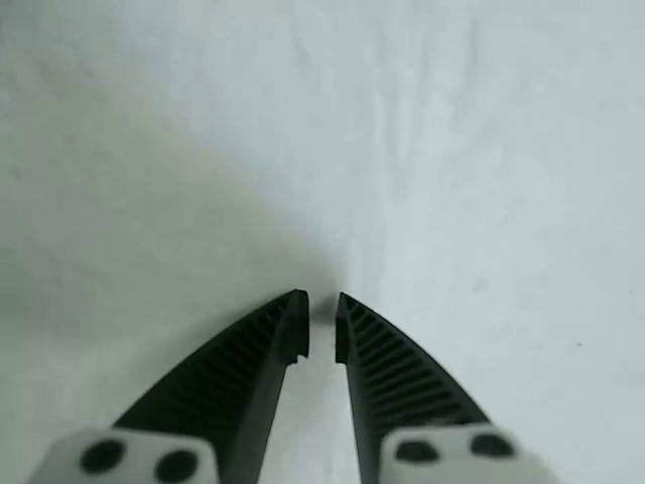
How far is point (615,251) from where the picture was taken?

13.4 cm.

How far apart are point (384,57) and point (560,248) in real space, point to point?

7.3 cm.

Please verify whether the lens is less than 20 cm from point (339,218).

Yes.

